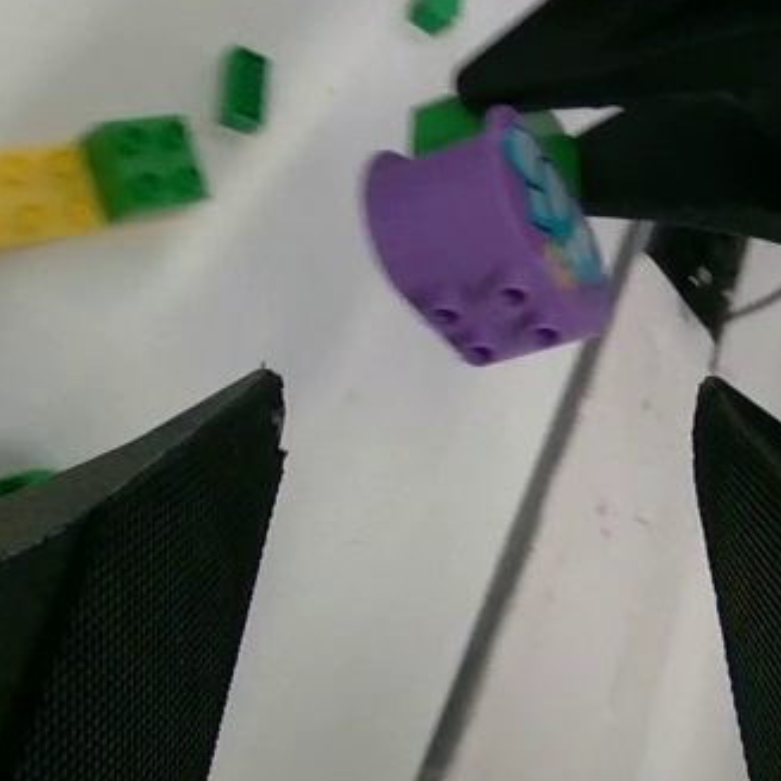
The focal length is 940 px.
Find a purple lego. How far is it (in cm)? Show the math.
Location: (479, 227)
Edge pixels: (446, 149), (528, 352)
Size in the image = √((528 − 446)² + (352 − 149)²) = 219 px
Real size ≈ 4.8 cm
Depth = focal length × real size / size in the image = 940 × 4.8 / 219 = 20.6 cm
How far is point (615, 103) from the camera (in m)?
0.204
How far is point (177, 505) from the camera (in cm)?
10.7
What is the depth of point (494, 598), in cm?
42.6
